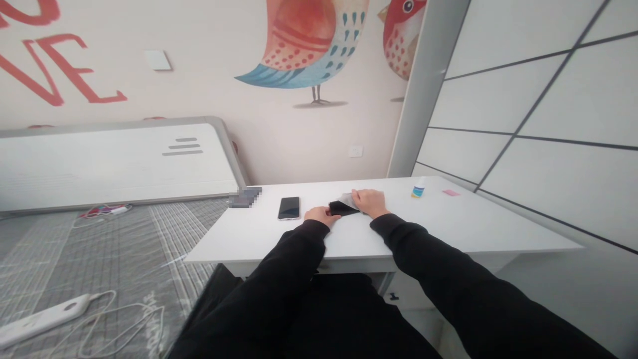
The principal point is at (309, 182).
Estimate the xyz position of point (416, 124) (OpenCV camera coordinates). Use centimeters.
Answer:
(56.6, -40.3, 83.4)

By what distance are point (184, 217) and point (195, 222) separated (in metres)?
0.10

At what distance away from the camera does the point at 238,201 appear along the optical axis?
63.7cm

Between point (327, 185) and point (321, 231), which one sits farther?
point (327, 185)

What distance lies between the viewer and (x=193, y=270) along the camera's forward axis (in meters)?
0.52

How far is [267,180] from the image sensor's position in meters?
1.10

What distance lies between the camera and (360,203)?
18.32 inches

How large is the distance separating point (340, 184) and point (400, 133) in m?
0.66

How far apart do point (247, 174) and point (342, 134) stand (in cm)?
69.7

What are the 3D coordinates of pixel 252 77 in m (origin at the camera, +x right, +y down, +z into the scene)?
(-0.273, -0.668, 0.760)

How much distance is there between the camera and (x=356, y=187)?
605mm

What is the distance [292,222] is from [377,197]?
0.28 m

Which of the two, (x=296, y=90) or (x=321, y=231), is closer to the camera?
(x=321, y=231)

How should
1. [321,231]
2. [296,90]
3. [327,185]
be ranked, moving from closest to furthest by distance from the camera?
[321,231] → [327,185] → [296,90]

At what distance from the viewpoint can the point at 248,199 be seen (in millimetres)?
638

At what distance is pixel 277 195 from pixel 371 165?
78.2cm

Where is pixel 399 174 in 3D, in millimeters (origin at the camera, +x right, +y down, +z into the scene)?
(608, -68, 1059)

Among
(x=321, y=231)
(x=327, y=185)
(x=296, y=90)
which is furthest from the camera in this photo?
(x=296, y=90)

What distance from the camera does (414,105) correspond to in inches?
31.83

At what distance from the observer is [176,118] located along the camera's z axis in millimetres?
838

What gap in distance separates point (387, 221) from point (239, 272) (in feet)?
1.42

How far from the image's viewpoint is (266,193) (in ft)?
2.24
